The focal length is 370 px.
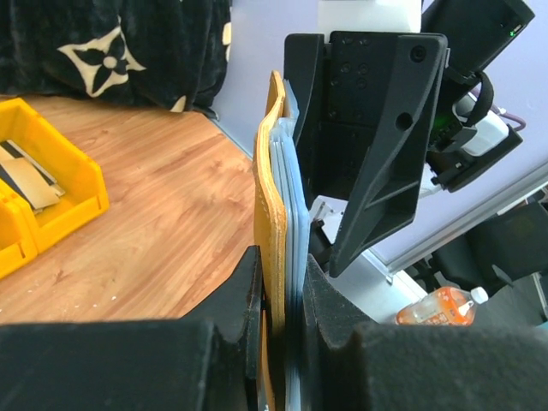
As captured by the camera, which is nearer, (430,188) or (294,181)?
(294,181)

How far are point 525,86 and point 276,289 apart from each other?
797mm

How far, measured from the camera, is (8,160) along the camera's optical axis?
0.517 m

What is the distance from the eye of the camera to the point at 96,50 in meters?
0.580

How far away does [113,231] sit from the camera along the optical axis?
0.562 m

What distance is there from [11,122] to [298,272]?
1.850ft

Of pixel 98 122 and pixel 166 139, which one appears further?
pixel 166 139

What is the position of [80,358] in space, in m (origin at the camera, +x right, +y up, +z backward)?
(-0.017, -0.014, -0.033)

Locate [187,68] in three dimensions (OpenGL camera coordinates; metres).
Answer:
(-0.163, 0.261, -0.710)

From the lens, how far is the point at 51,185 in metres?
0.533

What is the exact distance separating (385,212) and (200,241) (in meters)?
0.487

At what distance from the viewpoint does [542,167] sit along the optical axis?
730 millimetres

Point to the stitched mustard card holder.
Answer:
(266, 197)

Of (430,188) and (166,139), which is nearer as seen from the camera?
(430,188)

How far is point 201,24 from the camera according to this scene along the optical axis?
2.309 feet

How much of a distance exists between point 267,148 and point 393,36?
0.117 m

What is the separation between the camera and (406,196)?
0.686 feet

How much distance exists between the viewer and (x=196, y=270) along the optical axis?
0.610 meters
